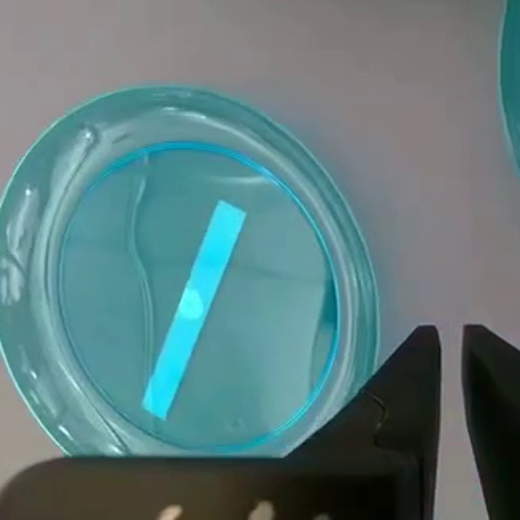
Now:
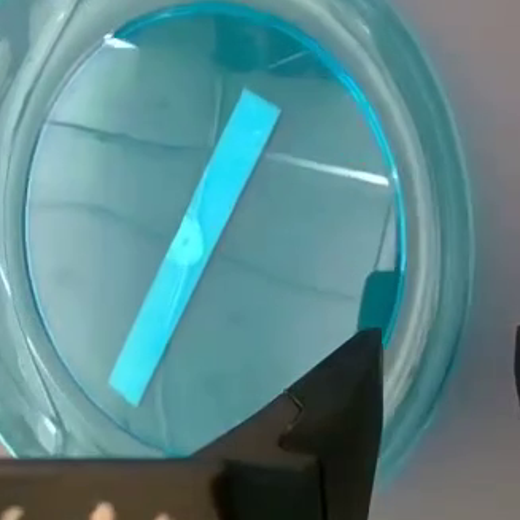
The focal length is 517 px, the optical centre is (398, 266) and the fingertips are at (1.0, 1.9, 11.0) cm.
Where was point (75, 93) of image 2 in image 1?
[85, 214]
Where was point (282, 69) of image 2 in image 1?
[242, 184]
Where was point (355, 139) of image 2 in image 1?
[298, 231]
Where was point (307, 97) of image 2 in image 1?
[263, 203]
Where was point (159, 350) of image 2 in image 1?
[177, 381]
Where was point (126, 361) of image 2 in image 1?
[153, 391]
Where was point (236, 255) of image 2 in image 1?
[226, 312]
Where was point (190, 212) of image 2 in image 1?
[189, 284]
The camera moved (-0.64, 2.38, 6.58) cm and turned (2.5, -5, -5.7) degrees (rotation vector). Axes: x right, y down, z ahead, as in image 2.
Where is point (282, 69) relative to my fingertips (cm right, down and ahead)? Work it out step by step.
In image 1: (242, 184)
Lens distortion: small
Corrected for the turn = (242, 184) rotated by (-2.5, 5, 5.7) degrees = (298, 196)
Parallax in y = 196 − 69 = 127 px
Pixels from centre = 196 − 266 = -70 px
Depth = (focal length × move down − pixels from centre × move ahead) ÷ parallax = (517 × 2.38 − (-70) × 6.58) ÷ 127 = (1230.46 − (-460.6)) ÷ 127 = 1691.06 ÷ 127 = 13.3 cm
Right of the camera = (x − centre x) × depth ÷ focal length = (282 − 398) × 13.3 ÷ 517 = -3.0 cm
Down from the camera = (y − centre y) × depth ÷ focal length = (69 − 266) × 13.3 ÷ 517 = -5.1 cm
Offset = (right, down, depth) − fingertips = (-3.0, -5.1, 13.3) − (1.0, 1.9, 11.0) = (-4.0, -7.0, 2.3) cm
If I closed now, would that point be between the fingertips? no
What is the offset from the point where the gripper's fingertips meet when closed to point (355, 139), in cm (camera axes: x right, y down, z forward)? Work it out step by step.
In image 1: (298, 231)
Lens distortion: small
Corrected for the turn = (298, 231) rotated by (-2.5, 5, 5.7) degrees = (347, 247)
Parallax in y = 247 − 139 = 108 px
Pixels from centre = 247 − 266 = -19 px
Depth = (focal length × move down − pixels from centre × move ahead) ÷ parallax = (517 × 2.38 − (-19) × 6.58) ÷ 108 = (1230.46 − (-125.02)) ÷ 108 = 1355.48 ÷ 108 = 12.6 cm
Right of the camera = (x − centre x) × depth ÷ focal length = (355 − 398) × 12.6 ÷ 517 = -1.0 cm
Down from the camera = (y − centre y) × depth ÷ focal length = (139 − 266) × 12.6 ÷ 517 = -3.1 cm
Offset = (right, down, depth) − fingertips = (-1.0, -3.1, 12.6) − (1.0, 1.9, 11.0) = (-2.0, -5.0, 1.6) cm
If I closed now, would that point be between the fingertips? no
